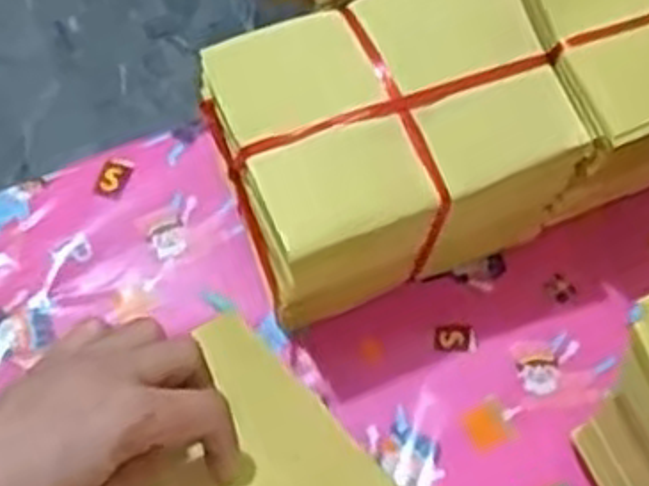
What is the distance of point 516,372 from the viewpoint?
0.631 meters

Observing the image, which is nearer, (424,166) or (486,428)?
(424,166)

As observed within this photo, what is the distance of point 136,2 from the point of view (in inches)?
63.69

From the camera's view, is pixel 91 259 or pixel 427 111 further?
pixel 91 259

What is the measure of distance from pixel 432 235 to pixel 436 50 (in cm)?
9.7

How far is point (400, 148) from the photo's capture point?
544 mm

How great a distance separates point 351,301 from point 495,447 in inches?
4.39

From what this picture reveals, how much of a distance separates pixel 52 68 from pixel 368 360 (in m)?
1.039

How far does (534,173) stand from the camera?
0.561m

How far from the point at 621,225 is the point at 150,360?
1.014 feet

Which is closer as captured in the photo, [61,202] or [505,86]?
[505,86]

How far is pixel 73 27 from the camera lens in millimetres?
1612

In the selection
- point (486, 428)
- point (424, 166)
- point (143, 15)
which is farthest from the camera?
point (143, 15)

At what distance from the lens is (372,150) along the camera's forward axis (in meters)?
0.545

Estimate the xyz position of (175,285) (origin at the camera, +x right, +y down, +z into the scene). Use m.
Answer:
(-0.084, 0.024, 0.648)

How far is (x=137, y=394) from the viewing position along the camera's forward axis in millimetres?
467

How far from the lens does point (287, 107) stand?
58.7 centimetres

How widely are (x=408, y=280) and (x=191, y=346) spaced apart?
18.5 cm

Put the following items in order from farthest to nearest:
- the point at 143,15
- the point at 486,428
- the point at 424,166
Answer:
the point at 143,15, the point at 486,428, the point at 424,166

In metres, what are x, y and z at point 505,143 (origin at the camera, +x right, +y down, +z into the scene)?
(0.093, -0.051, 0.584)

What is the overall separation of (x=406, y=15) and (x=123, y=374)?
0.238m

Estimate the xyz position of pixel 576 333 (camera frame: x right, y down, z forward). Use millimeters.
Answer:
(142, 51, 643)

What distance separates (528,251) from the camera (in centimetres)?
65.9
